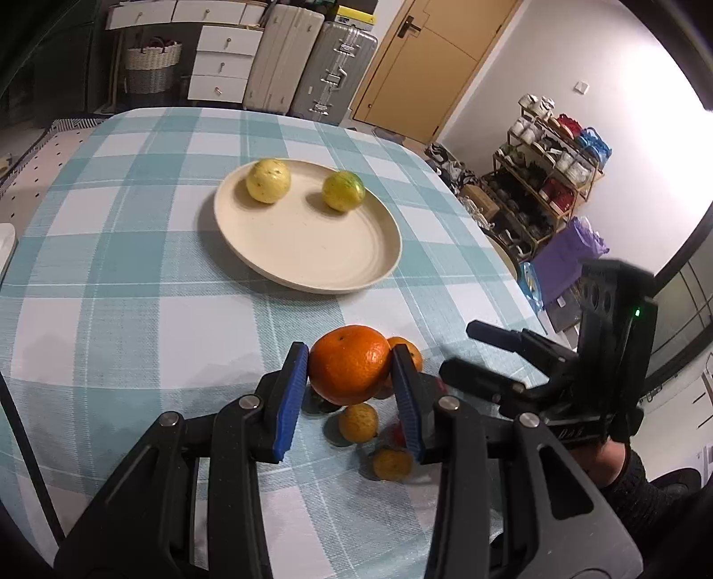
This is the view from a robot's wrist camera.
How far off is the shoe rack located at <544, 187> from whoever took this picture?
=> 142.4 centimetres
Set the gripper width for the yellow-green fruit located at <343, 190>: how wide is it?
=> 5.4 centimetres
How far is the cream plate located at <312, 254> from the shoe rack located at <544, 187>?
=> 185.3 centimetres
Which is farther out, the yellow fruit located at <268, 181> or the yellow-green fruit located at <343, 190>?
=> the yellow-green fruit
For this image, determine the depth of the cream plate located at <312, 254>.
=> 29.4 centimetres
